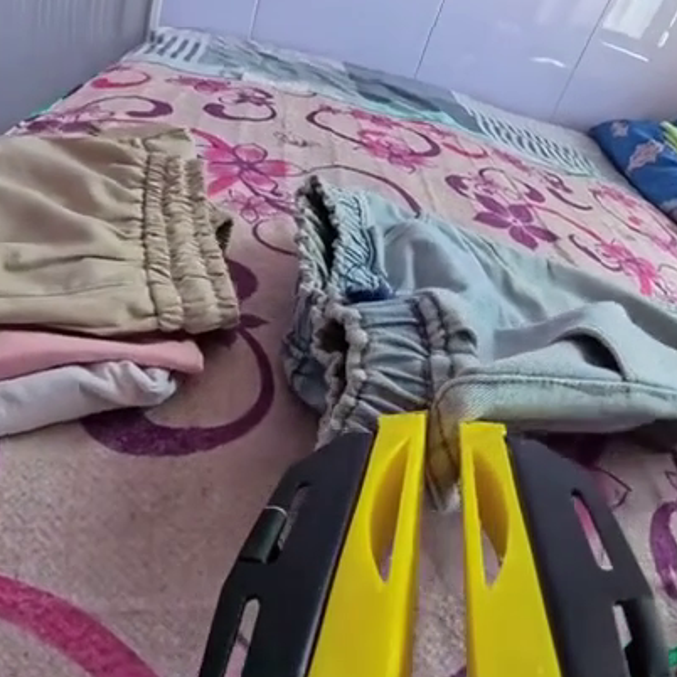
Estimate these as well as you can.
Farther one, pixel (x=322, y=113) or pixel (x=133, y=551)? That would be pixel (x=322, y=113).
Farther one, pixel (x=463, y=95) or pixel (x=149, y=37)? That would be pixel (x=463, y=95).
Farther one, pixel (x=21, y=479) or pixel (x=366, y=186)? That would be pixel (x=366, y=186).
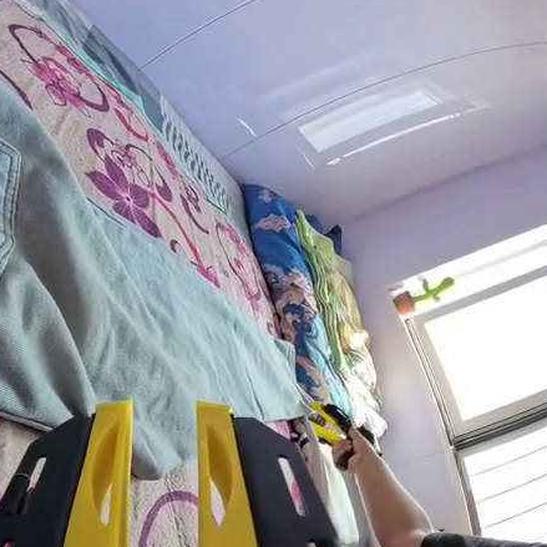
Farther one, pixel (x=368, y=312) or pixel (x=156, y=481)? That would be pixel (x=368, y=312).
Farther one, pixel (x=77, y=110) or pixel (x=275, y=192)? That would be pixel (x=275, y=192).
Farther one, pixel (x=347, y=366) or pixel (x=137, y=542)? That would be pixel (x=347, y=366).
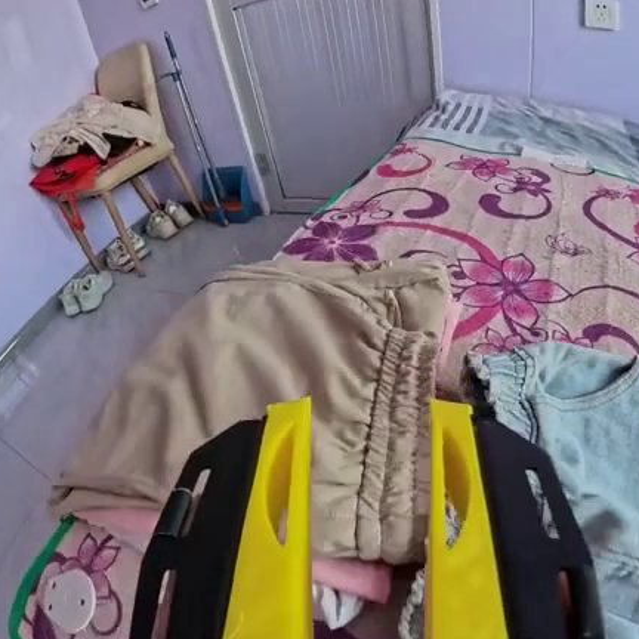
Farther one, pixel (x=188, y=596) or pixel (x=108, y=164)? That would be pixel (x=108, y=164).
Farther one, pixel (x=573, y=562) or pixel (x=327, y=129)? That would be pixel (x=327, y=129).
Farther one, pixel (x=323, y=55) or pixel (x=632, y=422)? That would be pixel (x=323, y=55).
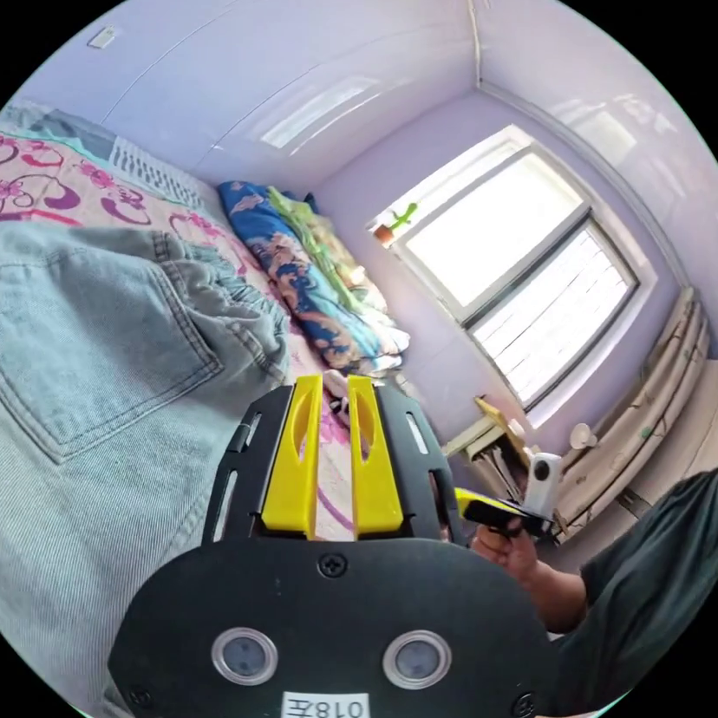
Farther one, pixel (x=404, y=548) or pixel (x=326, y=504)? That would be pixel (x=326, y=504).
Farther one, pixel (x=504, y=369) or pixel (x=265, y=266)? That would be pixel (x=504, y=369).
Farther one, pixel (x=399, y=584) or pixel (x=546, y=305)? That would be pixel (x=546, y=305).
